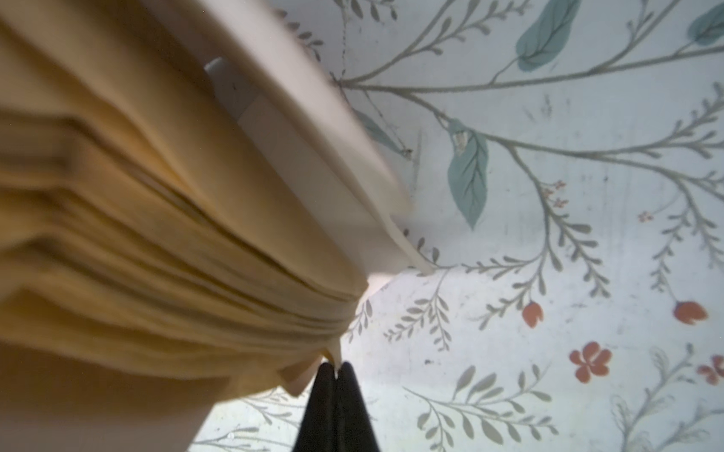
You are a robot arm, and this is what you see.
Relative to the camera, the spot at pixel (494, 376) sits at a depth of 13.5cm.
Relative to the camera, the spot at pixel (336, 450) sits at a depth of 6.5cm.
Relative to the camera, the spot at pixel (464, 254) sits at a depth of 12.4cm.
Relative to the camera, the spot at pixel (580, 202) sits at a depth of 11.8cm.
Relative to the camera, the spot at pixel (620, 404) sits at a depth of 13.5cm.
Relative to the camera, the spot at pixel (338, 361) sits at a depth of 13.0cm.
